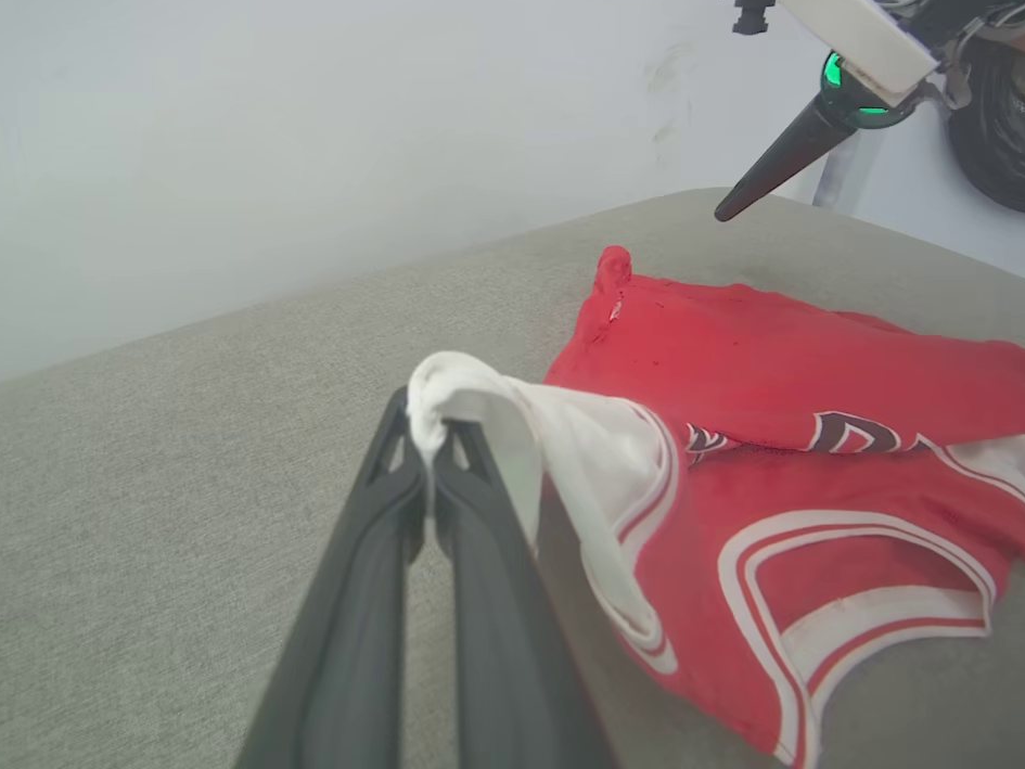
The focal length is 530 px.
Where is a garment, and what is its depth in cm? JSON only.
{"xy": [819, 496], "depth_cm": 25.9}
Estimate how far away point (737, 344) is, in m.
0.345
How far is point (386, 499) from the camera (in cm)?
7.6
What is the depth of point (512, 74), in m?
0.661
